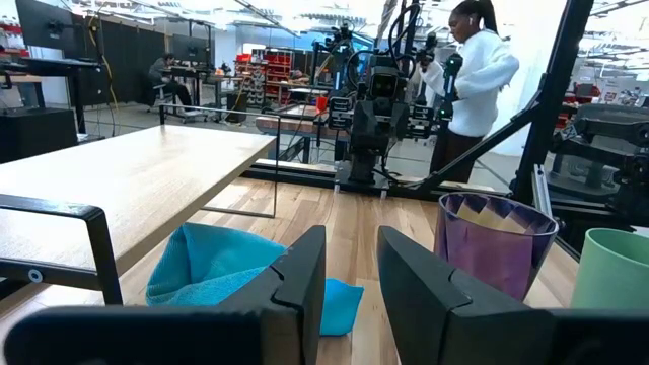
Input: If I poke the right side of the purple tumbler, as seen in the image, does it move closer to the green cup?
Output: no
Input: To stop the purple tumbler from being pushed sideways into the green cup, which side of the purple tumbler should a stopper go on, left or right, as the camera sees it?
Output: right
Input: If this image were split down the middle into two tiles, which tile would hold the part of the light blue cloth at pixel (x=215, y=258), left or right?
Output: left
